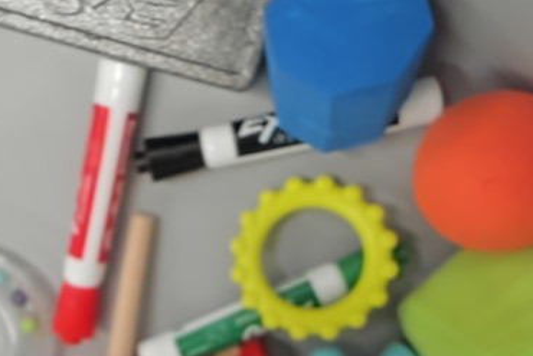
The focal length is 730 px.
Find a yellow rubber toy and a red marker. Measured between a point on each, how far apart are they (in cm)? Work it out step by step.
Yellow rubber toy: at (300, 195), depth ≈ 29.9 cm
Red marker: at (121, 82), depth ≈ 28.1 cm
Gap in the image plane ≈ 8.2 cm
Depth gap = 29.9 - 28.1 = 1.8 cm
Distance = sqrt(gap in the image plane^2 + depth gap^2) = sqrt(8.2^2 + 1.8^2) = 8.4 cm
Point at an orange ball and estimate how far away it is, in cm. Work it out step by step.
Pixel: (499, 178)
Edge pixels: (500, 91), (500, 250)
Span in the image = 250 - 91 = 159 px
Actual span ≈ 5.7 cm
Distance = focal length * actual span / span in the image = 730 * 5.7 / 159 = 26.2 cm
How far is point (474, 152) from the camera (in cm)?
25.8
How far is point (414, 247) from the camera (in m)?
0.316
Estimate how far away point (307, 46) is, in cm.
23.9
